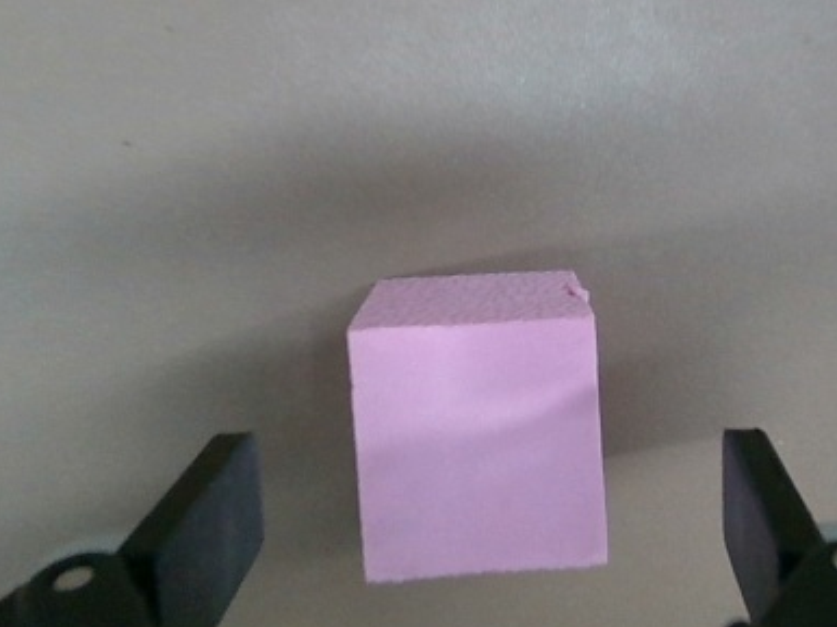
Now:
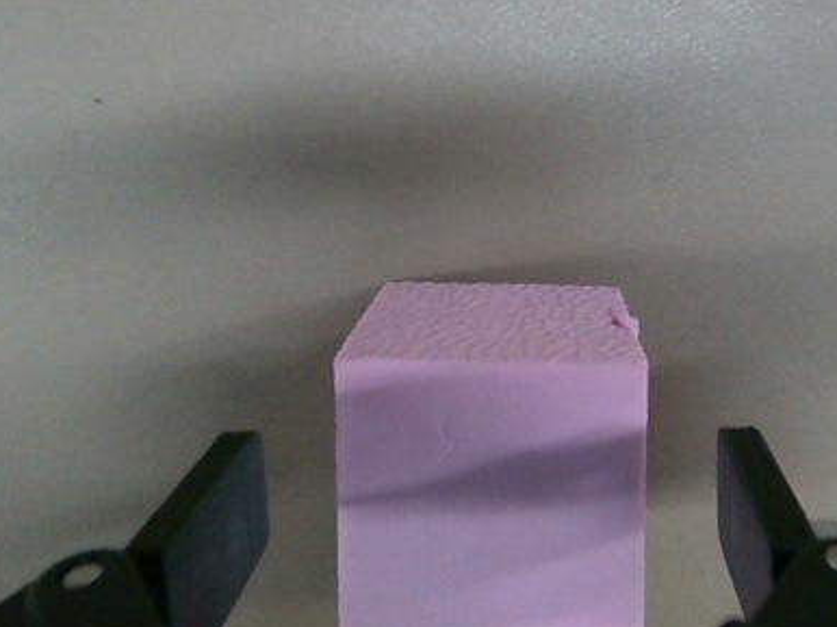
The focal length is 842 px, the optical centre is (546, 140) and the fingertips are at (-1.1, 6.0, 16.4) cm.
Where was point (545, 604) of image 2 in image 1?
[527, 517]
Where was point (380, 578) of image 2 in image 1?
[395, 505]
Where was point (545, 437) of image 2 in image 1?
[518, 379]
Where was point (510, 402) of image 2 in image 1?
[490, 353]
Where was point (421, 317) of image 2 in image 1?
[412, 300]
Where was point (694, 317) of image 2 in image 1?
[637, 290]
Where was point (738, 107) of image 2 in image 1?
[661, 115]
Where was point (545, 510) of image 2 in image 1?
[522, 441]
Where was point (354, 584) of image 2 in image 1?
[374, 512]
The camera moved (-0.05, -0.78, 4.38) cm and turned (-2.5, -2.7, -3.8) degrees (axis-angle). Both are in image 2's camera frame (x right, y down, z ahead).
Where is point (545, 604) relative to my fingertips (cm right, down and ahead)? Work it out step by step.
Same point in image 1: (527, 517)
Lens distortion: small
Corrected for the turn = (527, 517) rotated by (2.5, 2.7, 3.8) degrees = (543, 473)
Shift in y = 473 - 604 = -131 px
Pixels from centre = 473 - 140 = 333 px
Depth = (focal length * move down - pixels from centre * move ahead) / shift = (842 * (-0.78) - 333 * 4.38) / (-131) = (-656.76 - 1458.54) / (-131) = -2115.3 / (-131) = 16.1 cm
Right of the camera = (x - centre x) * depth / focal length = (545 - 546) * 16.1 / 842 = 0.0 cm
Down from the camera = (y - centre y) * depth / focal length = (604 - 140) * 16.1 / 842 = 8.9 cm
From the fingertips = (right, down, depth) - fingertips = (0.0, 8.9, 16.1) - (-1.1, 6.0, 16.4) = (1.1, 2.9, -0.3) cm
Between the fingers? no
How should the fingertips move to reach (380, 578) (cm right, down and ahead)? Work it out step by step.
Same point in image 1: (395, 505)
Lens distortion: small
Corrected for the turn = (395, 505) rotated by (2.5, 2.7, 3.8) degrees = (416, 450)
Shift in y = 450 - 578 = -128 px
Pixels from centre = 450 - 140 = 310 px
Depth = (focal length * move down - pixels from centre * move ahead) / shift = (842 * (-0.78) - 310 * 4.38) / (-128) = (-656.76 - 1357.8) / (-128) = -2014.56 / (-128) = 15.7 cm
Right of the camera = (x - centre x) * depth / focal length = (380 - 546) * 15.7 / 842 = -3.1 cm
Down from the camera = (y - centre y) * depth / focal length = (578 - 140) * 15.7 / 842 = 8.2 cm
From the fingertips = (right, down, depth) - fingertips = (-3.1, 8.2, 15.7) - (-1.1, 6.0, 16.4) = (-2.0, 2.2, -0.7) cm
Between the fingers? no
